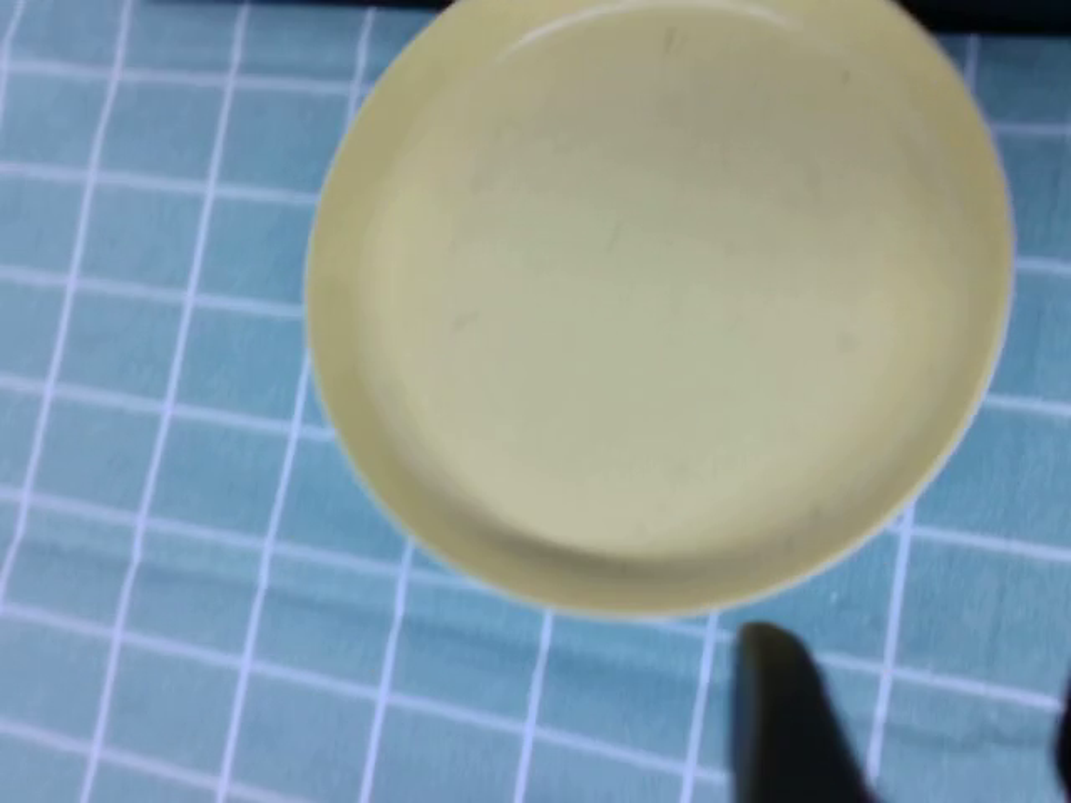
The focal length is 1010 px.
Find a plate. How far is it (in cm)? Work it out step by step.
Pixel: (661, 301)
Endpoints: (308, 308), (1009, 308)
Span in the image = 1009 - 308 = 701 px
Physical span: about 21.5 cm
Distance from the camera = focal length * physical span / span in the image = 1010 * 21.5 / 701 = 31.0 cm
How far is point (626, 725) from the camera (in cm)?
33.7
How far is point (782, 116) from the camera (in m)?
0.328
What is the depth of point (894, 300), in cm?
31.1
